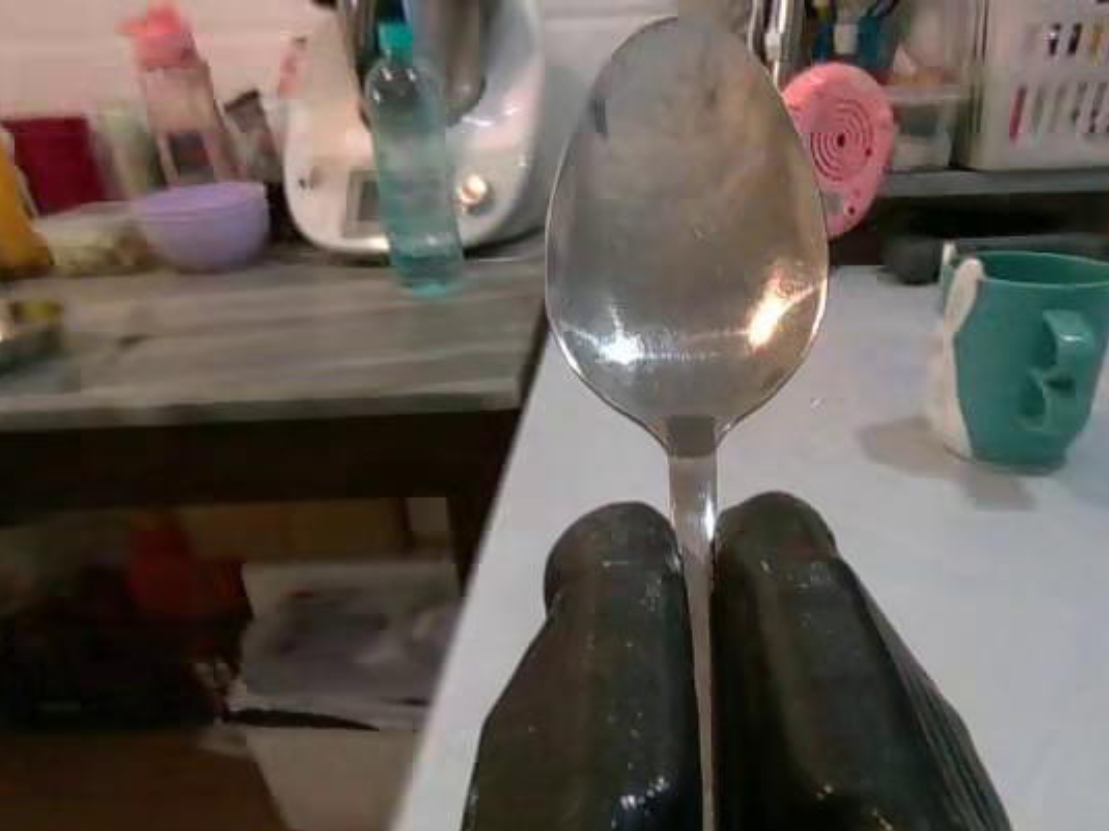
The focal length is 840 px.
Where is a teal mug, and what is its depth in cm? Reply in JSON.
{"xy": [1022, 332], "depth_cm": 37.1}
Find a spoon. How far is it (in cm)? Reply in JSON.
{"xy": [687, 243], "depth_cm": 12.3}
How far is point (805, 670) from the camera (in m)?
0.065
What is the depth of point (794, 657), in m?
0.066
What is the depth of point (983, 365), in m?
0.388
